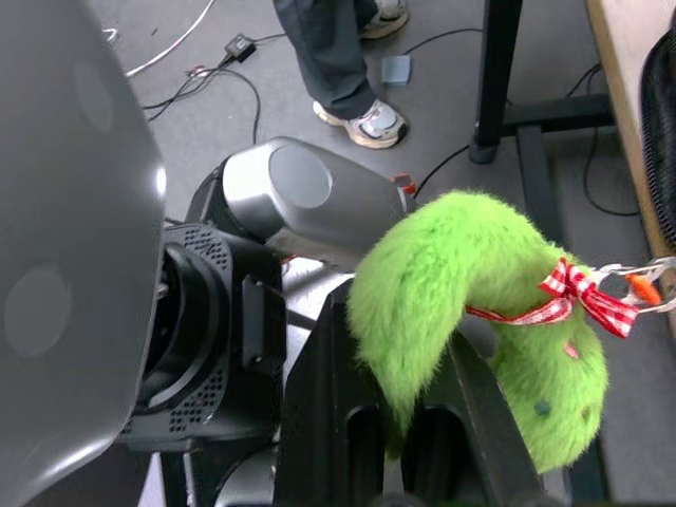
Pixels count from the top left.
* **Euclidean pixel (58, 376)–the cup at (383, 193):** not found
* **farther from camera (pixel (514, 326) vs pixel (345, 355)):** pixel (514, 326)
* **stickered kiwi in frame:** no
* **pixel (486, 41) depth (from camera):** 70.8 centimetres
